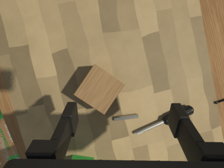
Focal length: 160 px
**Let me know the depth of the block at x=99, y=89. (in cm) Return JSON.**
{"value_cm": 18.9}

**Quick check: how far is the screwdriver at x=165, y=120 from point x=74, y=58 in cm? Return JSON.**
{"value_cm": 16.2}

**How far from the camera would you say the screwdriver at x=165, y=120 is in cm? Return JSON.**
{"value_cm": 23.3}

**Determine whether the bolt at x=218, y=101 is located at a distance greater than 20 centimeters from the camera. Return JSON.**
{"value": true}

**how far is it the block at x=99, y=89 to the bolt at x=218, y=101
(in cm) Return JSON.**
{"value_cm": 19.6}

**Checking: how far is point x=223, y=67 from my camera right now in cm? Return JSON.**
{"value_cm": 24.8}

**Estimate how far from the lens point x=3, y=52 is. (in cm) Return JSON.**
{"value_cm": 21.9}

